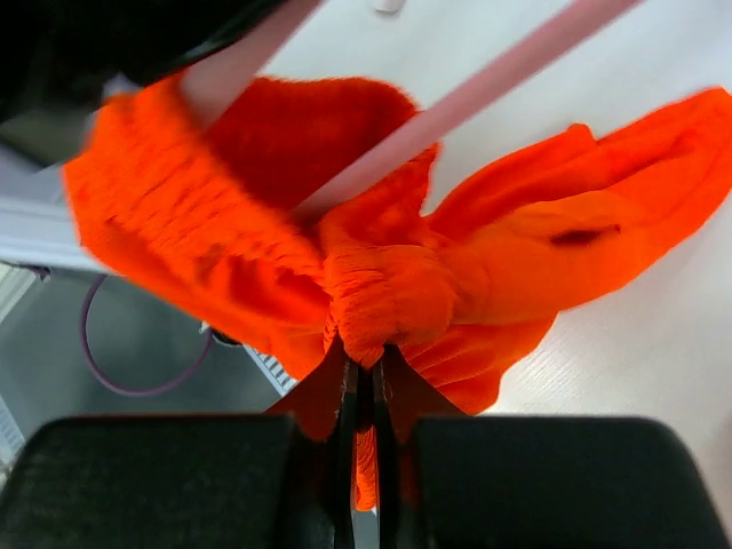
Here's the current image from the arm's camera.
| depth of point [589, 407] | 39.8 centimetres |
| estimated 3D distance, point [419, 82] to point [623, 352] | 33.5 centimetres |
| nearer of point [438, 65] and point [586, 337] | Point [586, 337] |
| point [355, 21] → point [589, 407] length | 47.4 centimetres |
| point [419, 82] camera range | 47.6 centimetres |
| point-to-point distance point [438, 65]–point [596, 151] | 18.6 centimetres |
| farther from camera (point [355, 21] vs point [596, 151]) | Point [355, 21] |
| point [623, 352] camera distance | 39.4 centimetres |
